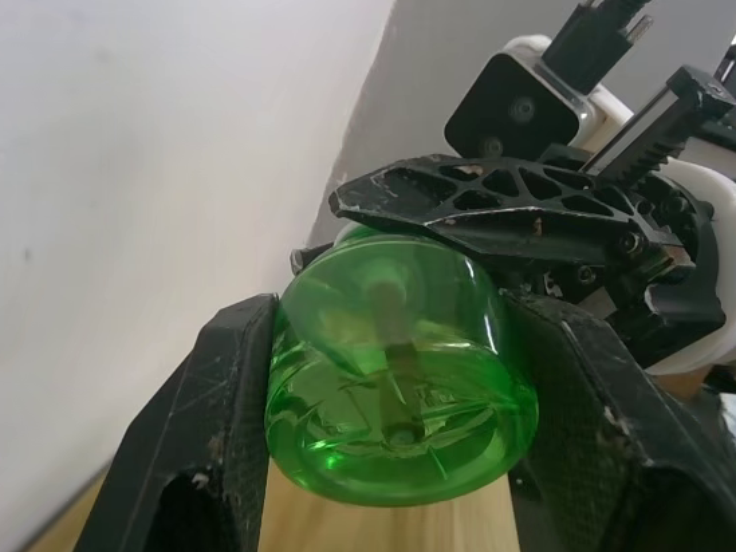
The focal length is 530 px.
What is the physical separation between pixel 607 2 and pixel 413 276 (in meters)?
0.12

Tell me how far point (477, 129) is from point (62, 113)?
0.506 ft

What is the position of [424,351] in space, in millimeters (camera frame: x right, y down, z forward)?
(8, 11, 79)

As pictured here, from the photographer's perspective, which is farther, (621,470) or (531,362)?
(531,362)

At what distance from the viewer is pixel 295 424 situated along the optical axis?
8.3 centimetres

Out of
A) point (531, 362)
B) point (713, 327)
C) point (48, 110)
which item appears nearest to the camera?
point (531, 362)

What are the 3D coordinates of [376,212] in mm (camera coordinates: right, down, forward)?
(1, -12, 97)

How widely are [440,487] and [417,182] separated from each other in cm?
5.9

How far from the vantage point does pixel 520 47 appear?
165mm

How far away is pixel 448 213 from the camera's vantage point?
101mm

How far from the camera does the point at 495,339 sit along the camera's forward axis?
8.4cm

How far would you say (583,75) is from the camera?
0.16 metres

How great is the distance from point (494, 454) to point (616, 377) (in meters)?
0.03

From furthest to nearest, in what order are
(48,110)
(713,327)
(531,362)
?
(48,110)
(713,327)
(531,362)

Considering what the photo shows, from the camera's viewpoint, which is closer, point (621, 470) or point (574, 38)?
point (621, 470)

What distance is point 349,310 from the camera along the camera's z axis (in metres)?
0.09

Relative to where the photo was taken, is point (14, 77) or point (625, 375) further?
point (14, 77)

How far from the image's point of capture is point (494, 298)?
0.10 m

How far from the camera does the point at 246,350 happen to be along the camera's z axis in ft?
0.25

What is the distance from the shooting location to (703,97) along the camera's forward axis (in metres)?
0.12

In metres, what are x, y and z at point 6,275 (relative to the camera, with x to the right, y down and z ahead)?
(-0.143, 0.000, 0.201)

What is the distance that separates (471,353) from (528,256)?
0.03 metres

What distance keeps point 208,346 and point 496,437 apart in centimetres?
4.7
